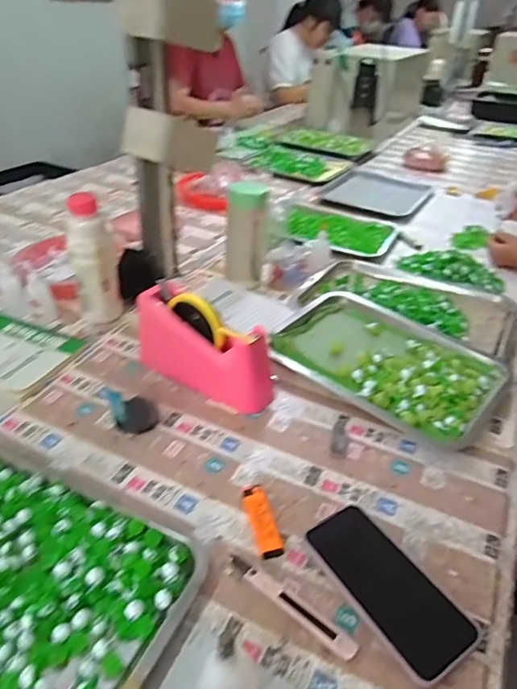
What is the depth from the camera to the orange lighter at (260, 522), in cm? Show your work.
Edge pixels: (249, 486), (275, 557)
Actual size parallel to the image plane ≈ 7.7 cm
Size in the image = sqrt((275 - 249)^2 + (557 - 486)^2) = 76 px
Focal length ≈ 510 px
Depth = focal length * actual size / size in the image = 510 * 7.7 / 76 = 51.7 cm
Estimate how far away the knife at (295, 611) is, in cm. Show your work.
Edge pixels: (231, 553), (355, 656)
Actual size parallel to the image plane ≈ 14.2 cm
Size in the image = sqrt((355 - 231)^2 + (656 - 553)^2) = 161 px
Depth = focal length * actual size / size in the image = 510 * 14.2 / 161 = 45.0 cm
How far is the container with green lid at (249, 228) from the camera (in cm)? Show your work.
Edge pixels: (249, 180), (245, 287)
Actual size parallel to the image plane ≈ 19.0 cm
Size in the image = sqrt((249 - 245)^2 + (287 - 180)^2) = 107 px
Depth = focal length * actual size / size in the image = 510 * 19.0 / 107 = 90.6 cm
